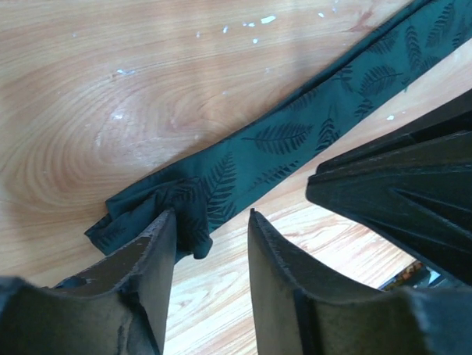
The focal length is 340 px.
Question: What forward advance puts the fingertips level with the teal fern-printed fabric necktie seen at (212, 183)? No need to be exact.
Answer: 2 cm

